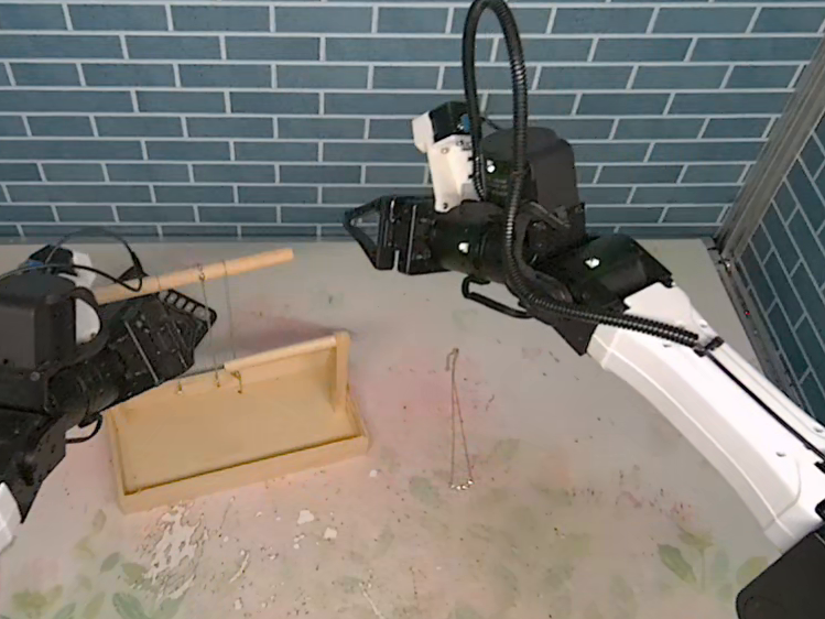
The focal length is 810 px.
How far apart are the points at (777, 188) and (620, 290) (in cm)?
76.8
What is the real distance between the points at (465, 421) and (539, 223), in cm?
49.0
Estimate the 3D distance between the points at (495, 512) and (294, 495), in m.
0.239
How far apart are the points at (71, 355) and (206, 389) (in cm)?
44.5
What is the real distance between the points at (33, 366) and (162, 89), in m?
0.594
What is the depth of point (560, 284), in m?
0.579
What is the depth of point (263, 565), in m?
0.917
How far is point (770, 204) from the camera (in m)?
1.182
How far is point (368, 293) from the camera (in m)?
1.184
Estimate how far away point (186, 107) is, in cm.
108.4
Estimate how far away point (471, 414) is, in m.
1.044
